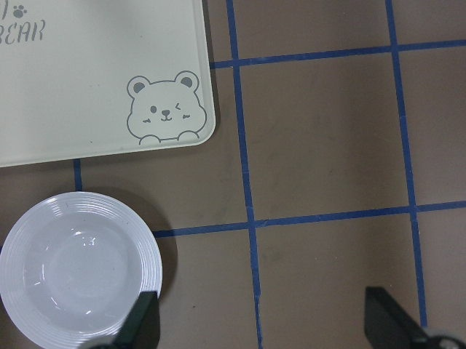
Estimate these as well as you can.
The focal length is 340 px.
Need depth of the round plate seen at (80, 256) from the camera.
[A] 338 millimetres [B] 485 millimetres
B
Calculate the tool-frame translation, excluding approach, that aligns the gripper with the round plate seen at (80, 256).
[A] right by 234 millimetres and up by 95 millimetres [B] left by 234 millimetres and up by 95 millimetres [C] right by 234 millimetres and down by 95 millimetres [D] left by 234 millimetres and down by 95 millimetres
D
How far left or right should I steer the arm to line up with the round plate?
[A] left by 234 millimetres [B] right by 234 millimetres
A
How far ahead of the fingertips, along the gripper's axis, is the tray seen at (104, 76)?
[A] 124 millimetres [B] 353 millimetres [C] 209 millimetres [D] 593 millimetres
B
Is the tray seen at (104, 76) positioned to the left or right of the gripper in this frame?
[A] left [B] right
A
